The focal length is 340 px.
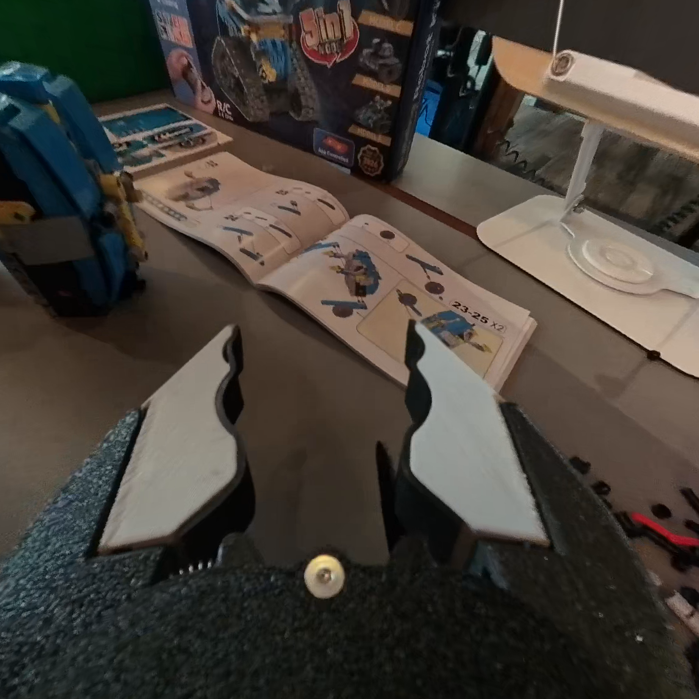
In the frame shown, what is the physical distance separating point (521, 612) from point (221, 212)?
0.319m

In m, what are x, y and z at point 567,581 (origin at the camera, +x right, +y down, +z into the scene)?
(0.035, 0.037, 0.056)

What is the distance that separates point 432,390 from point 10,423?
0.704ft

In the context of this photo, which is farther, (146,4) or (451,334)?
(146,4)

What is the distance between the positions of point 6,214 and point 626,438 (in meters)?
0.364

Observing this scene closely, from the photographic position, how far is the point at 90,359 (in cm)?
19.8

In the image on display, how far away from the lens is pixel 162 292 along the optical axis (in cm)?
24.0

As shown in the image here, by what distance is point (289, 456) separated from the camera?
182mm

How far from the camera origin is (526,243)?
348 millimetres

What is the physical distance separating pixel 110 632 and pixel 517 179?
0.532 metres

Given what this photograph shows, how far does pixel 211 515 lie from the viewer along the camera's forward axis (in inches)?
2.49

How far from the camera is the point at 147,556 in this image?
5.4 centimetres

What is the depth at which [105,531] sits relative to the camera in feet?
0.190

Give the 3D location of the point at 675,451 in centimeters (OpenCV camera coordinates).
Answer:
(20.2, 6.5, 22.5)

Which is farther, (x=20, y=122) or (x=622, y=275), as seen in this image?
(x=622, y=275)

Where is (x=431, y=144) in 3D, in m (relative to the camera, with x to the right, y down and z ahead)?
(0.110, -0.278, 0.483)

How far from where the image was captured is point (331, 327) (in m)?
0.234

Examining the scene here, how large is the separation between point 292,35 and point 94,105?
0.273 meters

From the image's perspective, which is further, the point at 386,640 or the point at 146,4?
the point at 146,4

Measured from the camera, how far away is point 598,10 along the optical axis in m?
0.226

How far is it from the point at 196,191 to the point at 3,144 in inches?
7.59

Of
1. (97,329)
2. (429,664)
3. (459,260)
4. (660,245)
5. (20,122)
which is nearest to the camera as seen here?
(429,664)

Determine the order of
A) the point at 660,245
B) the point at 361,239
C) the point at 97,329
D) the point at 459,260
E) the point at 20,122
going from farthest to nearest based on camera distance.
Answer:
the point at 660,245 > the point at 459,260 > the point at 361,239 > the point at 97,329 > the point at 20,122
